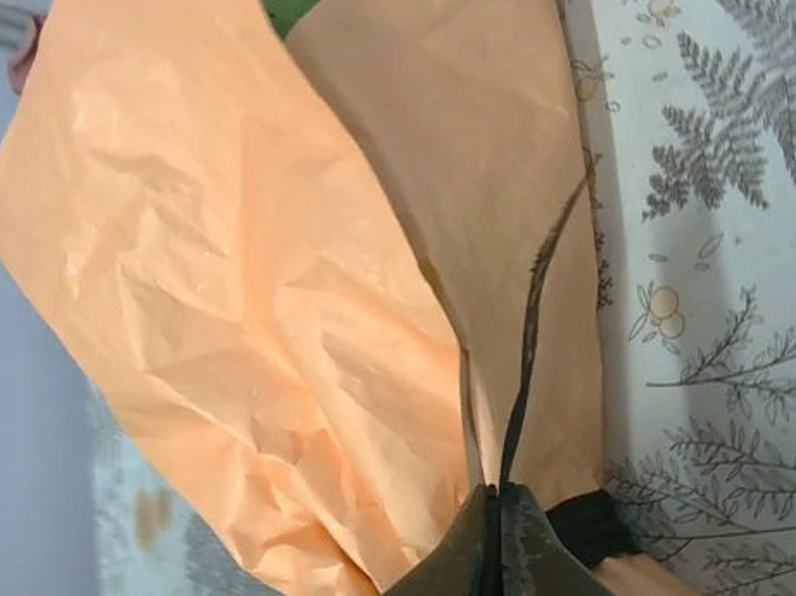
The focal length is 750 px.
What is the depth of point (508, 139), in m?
0.212
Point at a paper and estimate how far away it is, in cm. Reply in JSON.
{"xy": [195, 234], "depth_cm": 21.5}
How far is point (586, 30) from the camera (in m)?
0.245
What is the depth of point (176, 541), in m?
0.501
